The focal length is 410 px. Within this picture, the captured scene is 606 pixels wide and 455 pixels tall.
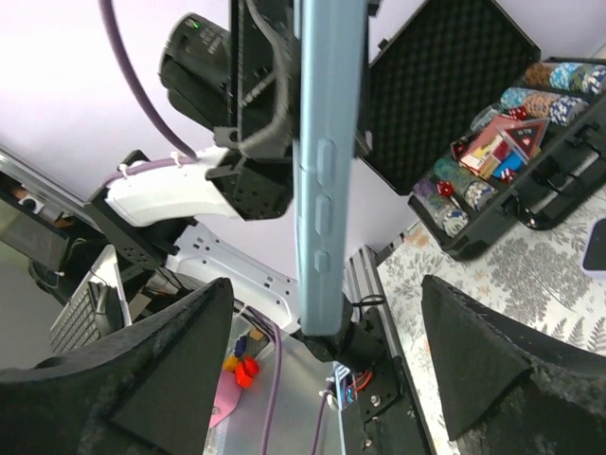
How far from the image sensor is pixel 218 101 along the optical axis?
0.961ft

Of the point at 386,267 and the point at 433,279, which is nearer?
the point at 433,279

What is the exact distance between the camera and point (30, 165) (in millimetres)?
819

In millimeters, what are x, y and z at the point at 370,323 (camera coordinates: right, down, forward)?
(113, 160, 672)

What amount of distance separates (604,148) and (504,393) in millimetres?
526

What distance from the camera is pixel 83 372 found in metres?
0.065

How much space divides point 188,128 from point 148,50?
14.5 cm

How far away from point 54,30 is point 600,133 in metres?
0.854

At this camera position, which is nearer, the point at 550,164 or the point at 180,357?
the point at 180,357

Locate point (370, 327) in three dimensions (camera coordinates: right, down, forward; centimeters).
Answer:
(11.2, 16.4, 66.4)

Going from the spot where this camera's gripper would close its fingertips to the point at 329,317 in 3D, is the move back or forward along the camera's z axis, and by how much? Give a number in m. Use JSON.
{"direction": "back", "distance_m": 0.025}

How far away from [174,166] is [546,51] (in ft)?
2.264

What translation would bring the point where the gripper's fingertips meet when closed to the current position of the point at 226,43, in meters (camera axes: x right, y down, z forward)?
(-0.059, -0.141, 0.125)

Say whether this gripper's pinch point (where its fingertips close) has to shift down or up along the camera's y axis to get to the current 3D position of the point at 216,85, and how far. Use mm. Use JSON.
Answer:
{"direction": "up", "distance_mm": 115}

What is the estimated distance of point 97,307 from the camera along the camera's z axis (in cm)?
80.9

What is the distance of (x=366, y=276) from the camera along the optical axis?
0.795m

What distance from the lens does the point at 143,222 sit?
48.3 cm

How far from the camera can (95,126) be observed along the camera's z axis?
2.581ft

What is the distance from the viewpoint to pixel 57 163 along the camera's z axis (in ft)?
2.684

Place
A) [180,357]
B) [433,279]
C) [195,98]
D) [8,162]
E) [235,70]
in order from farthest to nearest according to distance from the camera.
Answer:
1. [8,162]
2. [195,98]
3. [235,70]
4. [433,279]
5. [180,357]

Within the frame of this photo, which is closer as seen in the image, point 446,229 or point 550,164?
point 550,164

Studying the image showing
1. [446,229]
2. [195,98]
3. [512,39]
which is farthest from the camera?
[512,39]

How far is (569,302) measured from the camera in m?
0.415

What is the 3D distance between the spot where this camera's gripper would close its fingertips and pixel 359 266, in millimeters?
713

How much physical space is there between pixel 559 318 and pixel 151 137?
0.725 meters

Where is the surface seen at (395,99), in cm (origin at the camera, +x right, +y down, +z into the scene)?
(16.0, -22.1, 70.0)

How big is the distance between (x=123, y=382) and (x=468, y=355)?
0.243 ft
